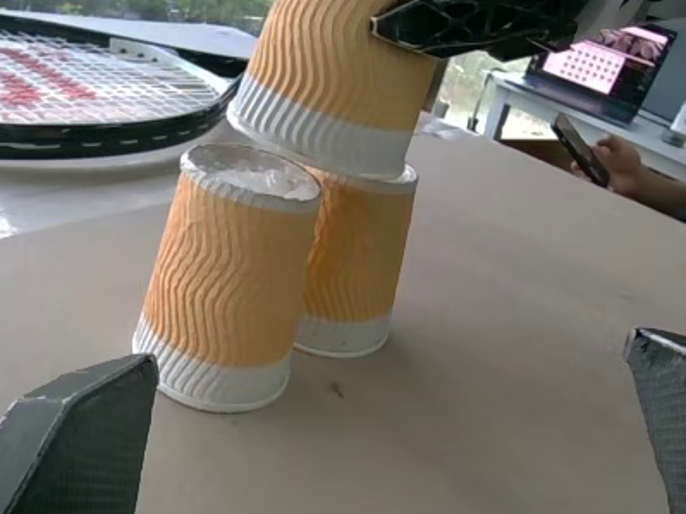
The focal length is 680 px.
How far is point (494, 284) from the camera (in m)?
0.438
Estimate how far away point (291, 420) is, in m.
0.264
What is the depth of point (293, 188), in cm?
25.3
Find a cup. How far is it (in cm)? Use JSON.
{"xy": [224, 296], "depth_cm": 24.7}
